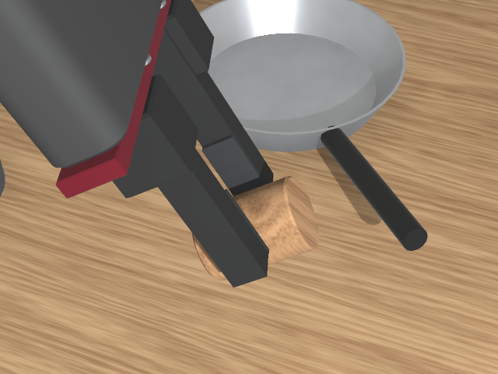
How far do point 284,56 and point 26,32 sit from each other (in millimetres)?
808

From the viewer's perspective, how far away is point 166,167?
0.900 feet

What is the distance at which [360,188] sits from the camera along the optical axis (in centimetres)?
81.0

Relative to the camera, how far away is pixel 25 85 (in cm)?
23.1

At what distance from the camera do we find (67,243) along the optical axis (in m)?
0.84

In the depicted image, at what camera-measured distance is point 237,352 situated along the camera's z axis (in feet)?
2.48

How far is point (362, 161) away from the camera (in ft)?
2.71

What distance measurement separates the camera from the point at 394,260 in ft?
2.69

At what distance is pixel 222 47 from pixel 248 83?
0.07m

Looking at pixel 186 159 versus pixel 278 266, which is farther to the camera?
pixel 278 266

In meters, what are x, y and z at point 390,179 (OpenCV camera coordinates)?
(0.134, -0.007, 0.888)

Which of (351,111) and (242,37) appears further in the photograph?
(242,37)

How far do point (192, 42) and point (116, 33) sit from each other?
5.7 centimetres

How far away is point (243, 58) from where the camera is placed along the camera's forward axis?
1016 millimetres

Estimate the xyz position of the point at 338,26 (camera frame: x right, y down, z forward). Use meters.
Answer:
(0.099, -0.176, 1.028)

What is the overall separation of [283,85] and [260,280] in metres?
0.26

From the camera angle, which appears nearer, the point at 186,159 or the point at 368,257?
the point at 186,159

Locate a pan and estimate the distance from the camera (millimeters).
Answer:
(312, 83), 984 millimeters
